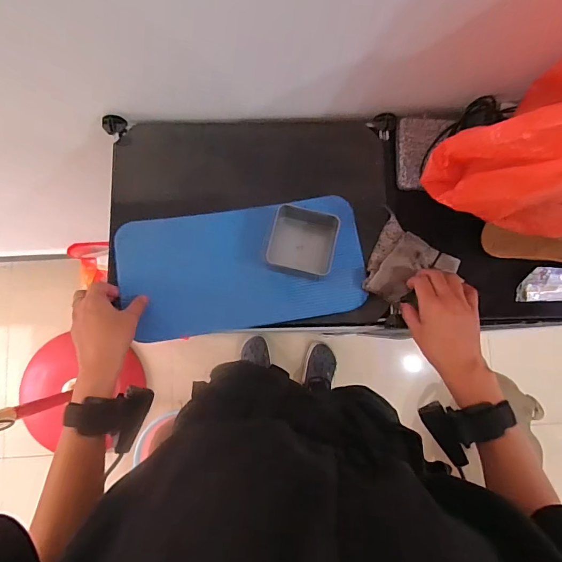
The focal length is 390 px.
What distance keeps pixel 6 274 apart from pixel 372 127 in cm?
147.5

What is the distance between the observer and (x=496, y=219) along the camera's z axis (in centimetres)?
46.4

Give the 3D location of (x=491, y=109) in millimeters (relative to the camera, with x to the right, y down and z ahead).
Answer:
(299, -244, 549)

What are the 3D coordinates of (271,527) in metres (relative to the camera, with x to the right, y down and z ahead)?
(-0.008, 0.204, 0.319)

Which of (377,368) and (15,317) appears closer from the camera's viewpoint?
(377,368)

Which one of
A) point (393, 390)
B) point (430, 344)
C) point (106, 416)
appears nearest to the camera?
point (106, 416)

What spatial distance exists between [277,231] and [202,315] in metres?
0.160

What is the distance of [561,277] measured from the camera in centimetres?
55.6

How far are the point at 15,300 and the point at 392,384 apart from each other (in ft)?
4.763

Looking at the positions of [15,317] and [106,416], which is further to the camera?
[15,317]

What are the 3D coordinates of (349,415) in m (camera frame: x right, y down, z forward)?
(0.088, 0.174, 0.498)

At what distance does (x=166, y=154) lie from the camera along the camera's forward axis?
58.6 cm

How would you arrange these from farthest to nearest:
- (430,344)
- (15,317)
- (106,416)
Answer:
(15,317)
(430,344)
(106,416)

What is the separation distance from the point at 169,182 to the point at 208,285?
178mm

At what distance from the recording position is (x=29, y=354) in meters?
1.469

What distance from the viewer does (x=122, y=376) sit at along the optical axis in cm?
136.5

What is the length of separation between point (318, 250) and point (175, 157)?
0.265 metres

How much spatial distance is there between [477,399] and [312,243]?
278 millimetres

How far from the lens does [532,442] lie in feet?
4.231

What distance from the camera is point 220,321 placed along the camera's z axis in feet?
1.804

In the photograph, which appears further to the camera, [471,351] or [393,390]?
[393,390]

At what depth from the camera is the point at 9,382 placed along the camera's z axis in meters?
1.406

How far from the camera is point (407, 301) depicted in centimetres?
52.4
